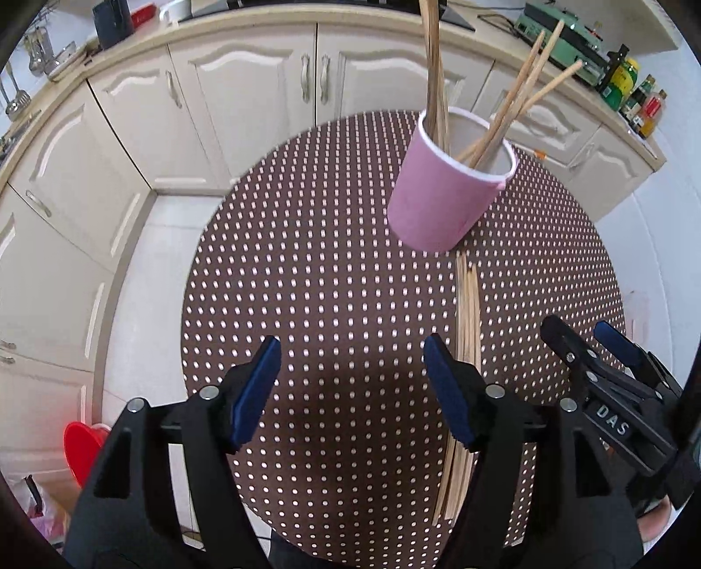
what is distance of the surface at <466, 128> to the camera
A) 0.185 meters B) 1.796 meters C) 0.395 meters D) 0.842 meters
A

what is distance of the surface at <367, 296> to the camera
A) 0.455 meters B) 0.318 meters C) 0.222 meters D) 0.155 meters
C

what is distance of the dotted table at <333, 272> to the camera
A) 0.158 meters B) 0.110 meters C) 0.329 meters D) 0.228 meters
D

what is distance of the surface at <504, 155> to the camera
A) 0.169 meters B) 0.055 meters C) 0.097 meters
A

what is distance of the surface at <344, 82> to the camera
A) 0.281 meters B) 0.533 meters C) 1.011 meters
B

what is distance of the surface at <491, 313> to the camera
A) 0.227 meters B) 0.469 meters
A

